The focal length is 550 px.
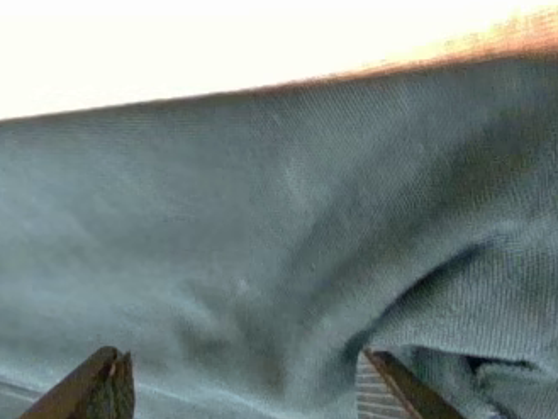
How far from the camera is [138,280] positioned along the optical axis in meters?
0.198

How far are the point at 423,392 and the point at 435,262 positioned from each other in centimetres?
7.2

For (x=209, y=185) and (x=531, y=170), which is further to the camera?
(x=209, y=185)

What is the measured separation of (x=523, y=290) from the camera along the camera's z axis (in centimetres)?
13.7

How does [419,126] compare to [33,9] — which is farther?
[33,9]

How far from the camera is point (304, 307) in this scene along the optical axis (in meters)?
0.172

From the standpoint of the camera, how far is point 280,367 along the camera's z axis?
0.181 metres

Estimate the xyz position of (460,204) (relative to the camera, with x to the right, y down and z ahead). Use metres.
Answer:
(0.044, -0.001, 0.138)

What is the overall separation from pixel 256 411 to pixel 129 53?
0.128m

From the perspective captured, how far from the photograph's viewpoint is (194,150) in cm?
16.7

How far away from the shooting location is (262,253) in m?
0.173

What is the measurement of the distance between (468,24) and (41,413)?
112 mm

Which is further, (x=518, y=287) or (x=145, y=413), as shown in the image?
(x=145, y=413)

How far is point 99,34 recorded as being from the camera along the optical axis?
16.4 cm

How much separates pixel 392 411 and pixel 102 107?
0.134m

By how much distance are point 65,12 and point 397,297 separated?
0.132 metres

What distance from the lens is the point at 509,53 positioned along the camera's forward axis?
0.123 meters

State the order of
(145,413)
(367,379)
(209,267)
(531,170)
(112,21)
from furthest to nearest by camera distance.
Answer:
(145,413) > (209,267) > (112,21) > (531,170) > (367,379)

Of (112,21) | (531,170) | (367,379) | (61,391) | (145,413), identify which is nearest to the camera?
(61,391)

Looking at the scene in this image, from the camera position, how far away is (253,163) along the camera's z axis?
161 millimetres

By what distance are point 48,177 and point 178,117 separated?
6.6 cm

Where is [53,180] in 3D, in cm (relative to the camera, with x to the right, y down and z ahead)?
(-8.3, -1.1, 19.7)

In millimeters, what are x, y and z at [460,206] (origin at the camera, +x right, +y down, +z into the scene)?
(44, -1, 138)
